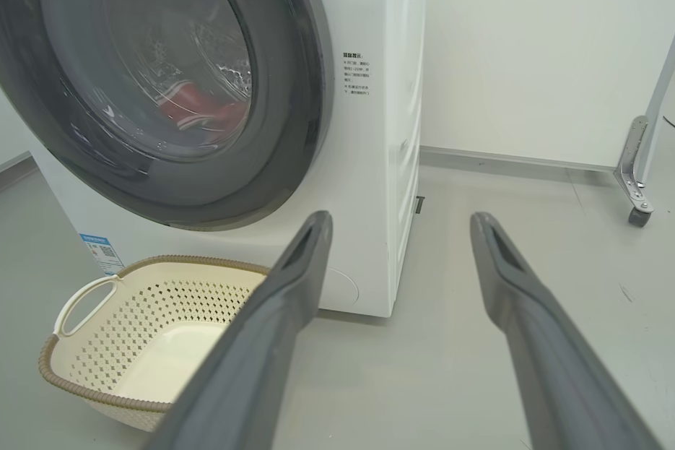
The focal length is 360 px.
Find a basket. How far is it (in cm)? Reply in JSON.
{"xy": [125, 360], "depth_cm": 53.8}
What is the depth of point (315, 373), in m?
0.562
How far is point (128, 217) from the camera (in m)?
0.572
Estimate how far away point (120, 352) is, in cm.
53.1
